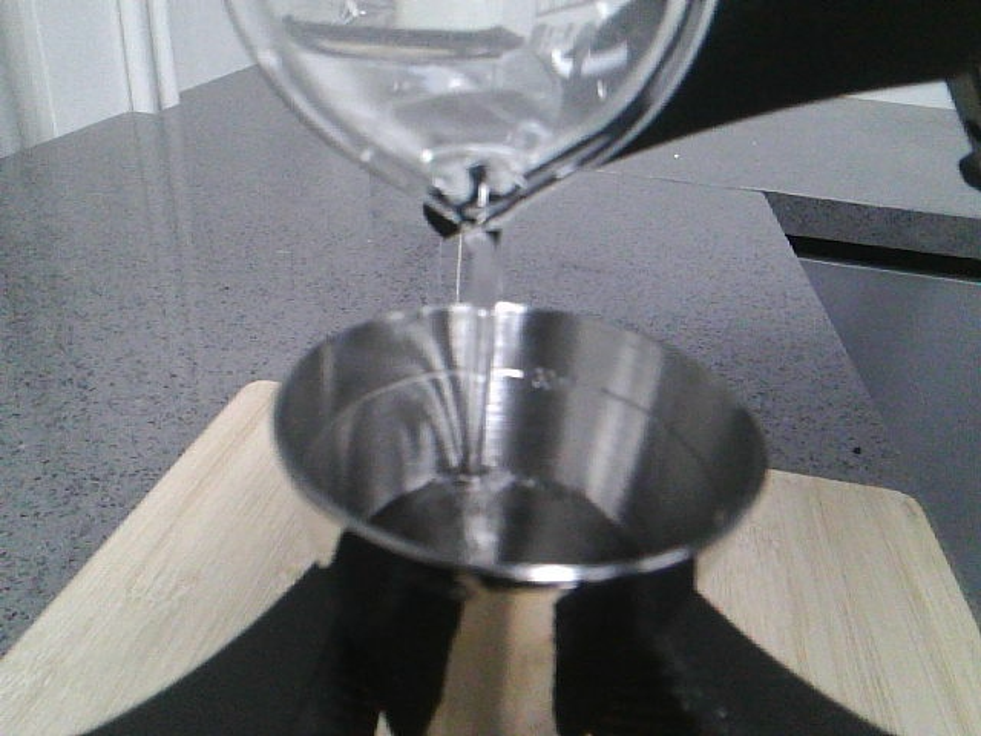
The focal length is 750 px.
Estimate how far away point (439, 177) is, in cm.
7.8
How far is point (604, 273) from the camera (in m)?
0.510
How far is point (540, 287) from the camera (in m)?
0.481
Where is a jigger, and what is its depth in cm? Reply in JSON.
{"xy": [485, 578], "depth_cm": 5.4}
